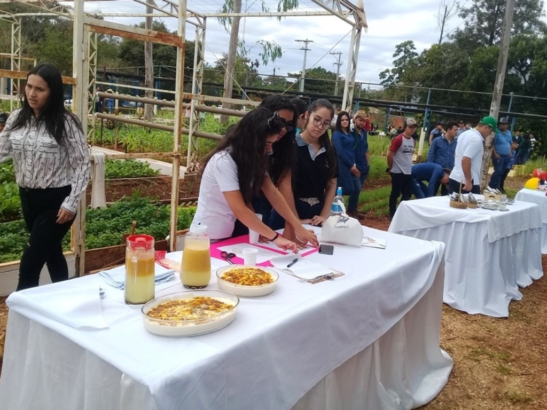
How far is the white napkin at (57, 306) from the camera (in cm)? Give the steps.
Opposite edges: (8, 307), (100, 288)
Physical size ≈ 29.5 cm
Size in pixels = √((100 - 8)² + (307 - 288)²) = 94 px
Focal length ≈ 450 px
Distance from the camera = focal length · physical size / size in pixels = 450 · 29.5 / 94 = 141.2 cm
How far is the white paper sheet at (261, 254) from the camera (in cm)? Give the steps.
Opposite edges: (218, 247), (281, 255)
Physical size ≈ 30.3 cm
Size in pixels = √((281 - 218)² + (255 - 247)²) = 64 px
Distance from the camera = focal length · physical size / size in pixels = 450 · 30.3 / 64 = 213.0 cm
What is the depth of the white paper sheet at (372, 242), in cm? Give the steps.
Opposite edges: (362, 240), (386, 245)
Physical size ≈ 13.5 cm
Size in pixels = √((386 - 362)² + (245 - 240)²) = 25 px
Distance from the camera = focal length · physical size / size in pixels = 450 · 13.5 / 25 = 243.0 cm
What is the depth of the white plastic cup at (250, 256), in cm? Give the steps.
Opposite edges: (250, 247), (250, 266)
Physical size ≈ 7.7 cm
Size in pixels = 266 - 247 = 19 px
Distance from the camera = focal length · physical size / size in pixels = 450 · 7.7 / 19 = 182.4 cm
